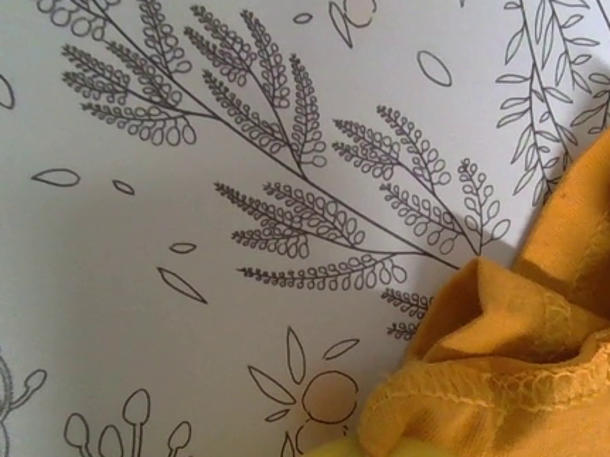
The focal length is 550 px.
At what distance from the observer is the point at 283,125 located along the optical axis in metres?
0.092

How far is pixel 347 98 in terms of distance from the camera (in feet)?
0.307

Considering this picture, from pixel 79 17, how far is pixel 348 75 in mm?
41

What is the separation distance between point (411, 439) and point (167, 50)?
2.81 inches

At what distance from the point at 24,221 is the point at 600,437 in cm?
10.0

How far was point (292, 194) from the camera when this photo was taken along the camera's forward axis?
93 mm

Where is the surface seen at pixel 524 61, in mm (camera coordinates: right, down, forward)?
(41, -31, 101)

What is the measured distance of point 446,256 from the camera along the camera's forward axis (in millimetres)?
101

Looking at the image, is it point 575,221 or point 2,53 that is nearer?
point 2,53

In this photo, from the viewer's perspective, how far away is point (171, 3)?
86 mm

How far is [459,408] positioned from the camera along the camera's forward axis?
8.5cm

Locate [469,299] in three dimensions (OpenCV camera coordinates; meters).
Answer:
(0.031, 0.013, 0.101)

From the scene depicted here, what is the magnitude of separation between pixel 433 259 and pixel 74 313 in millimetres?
61

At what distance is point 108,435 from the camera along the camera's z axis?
9.0 centimetres

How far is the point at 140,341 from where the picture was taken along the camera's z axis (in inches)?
3.55

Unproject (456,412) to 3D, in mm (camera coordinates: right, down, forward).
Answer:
(24, 30, 85)

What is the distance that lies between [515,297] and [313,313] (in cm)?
3.6

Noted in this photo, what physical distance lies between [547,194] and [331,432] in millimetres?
62

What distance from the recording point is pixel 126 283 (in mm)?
89
